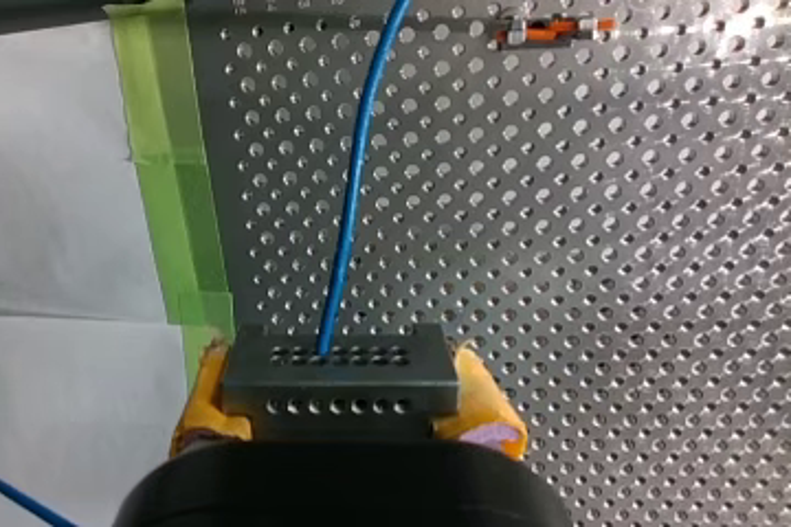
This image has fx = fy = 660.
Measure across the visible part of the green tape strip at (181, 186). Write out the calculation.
Physical size: about 4.8 cm
Opposite edges: (141, 194), (208, 182)
Size in the image = sqrt((208 - 141)^2 + (194 - 182)^2) = 68 px
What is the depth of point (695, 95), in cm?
37.9
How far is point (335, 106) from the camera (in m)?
0.411
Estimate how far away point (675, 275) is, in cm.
41.8
